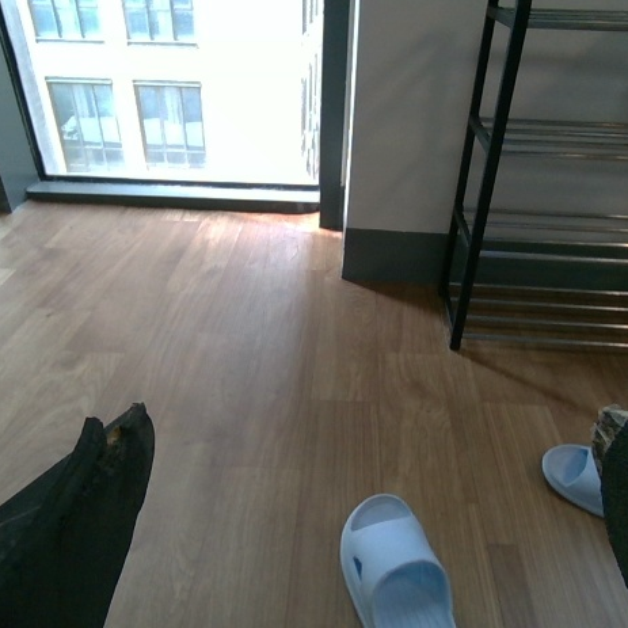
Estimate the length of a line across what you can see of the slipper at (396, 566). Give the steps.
Physical span ≈ 10.0 cm
Edges: (346, 583), (433, 554)
Span in the image = √((433 − 346)² + (583 − 554)²) = 92 px
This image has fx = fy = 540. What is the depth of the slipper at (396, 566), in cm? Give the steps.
Depth = focal length × physical span ÷ span in the image = 540 × 10.0 ÷ 92 = 58.7 cm
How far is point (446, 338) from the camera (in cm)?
96.3
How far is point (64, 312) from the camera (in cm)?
105.8
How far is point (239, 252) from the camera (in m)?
1.27
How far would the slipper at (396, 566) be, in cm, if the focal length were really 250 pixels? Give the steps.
Depth = focal length × physical span ÷ span in the image = 250 × 10.0 ÷ 92 = 27.2 cm
